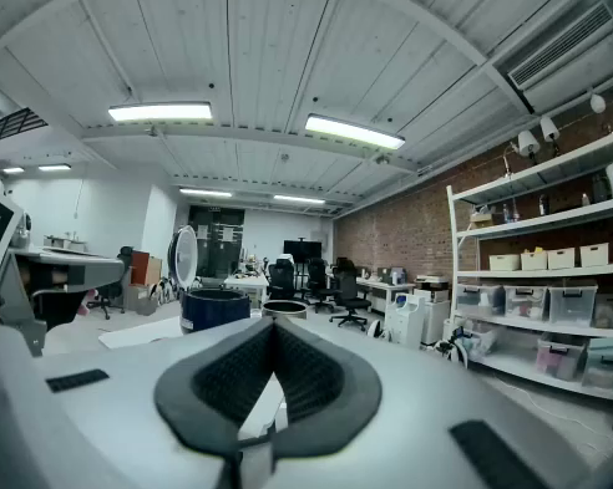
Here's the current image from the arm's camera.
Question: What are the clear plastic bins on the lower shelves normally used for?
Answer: Storing and organizing items

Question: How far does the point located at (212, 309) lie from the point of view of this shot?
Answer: around 0.59 m

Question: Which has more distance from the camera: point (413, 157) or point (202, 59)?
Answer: point (413, 157)

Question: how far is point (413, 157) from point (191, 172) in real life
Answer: around 4.41 m

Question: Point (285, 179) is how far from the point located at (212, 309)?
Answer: around 3.84 m

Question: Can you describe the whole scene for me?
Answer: This is a wide-angle view of a workshop-like office with desks, office chairs and a screen towards the back. A shelving unit holding bins and boxes stands on the right near a brick wall, and bright light fixtures hang overhead. Part of a gripper with dark, textured jaws fills the foreground.

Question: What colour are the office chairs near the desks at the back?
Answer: The office chairs are black.

